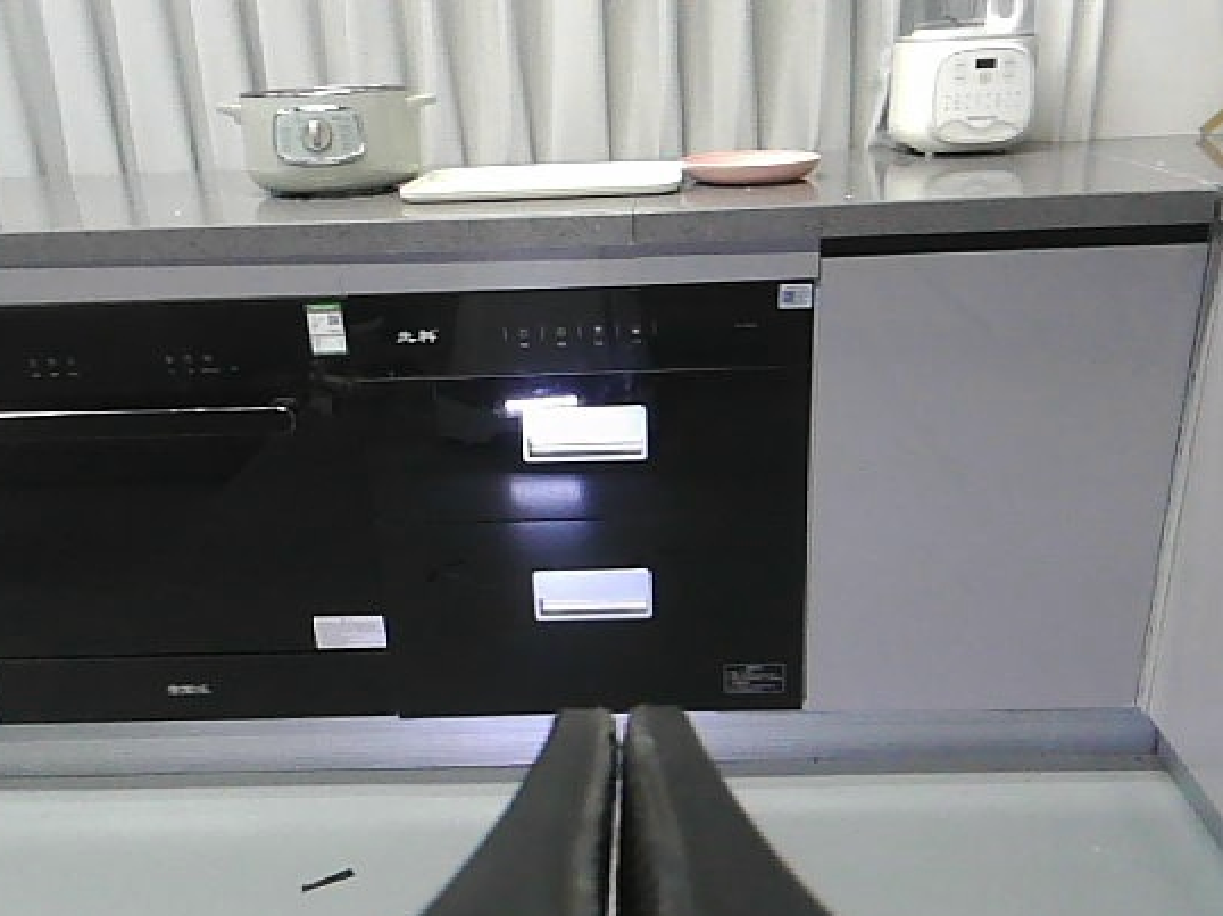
**is the pot near column 312, row 137 over 0.26 m wide
A) No
B) Yes**
A)

**What's the real length of the pot near column 312, row 137, longest dimension?
A) 0.23 m
B) 0.48 m**
A)

**What's the depth of the pot near column 312, row 137 in this frame?
A) 1.50 m
B) 3.22 m
C) 0.70 m**
A)

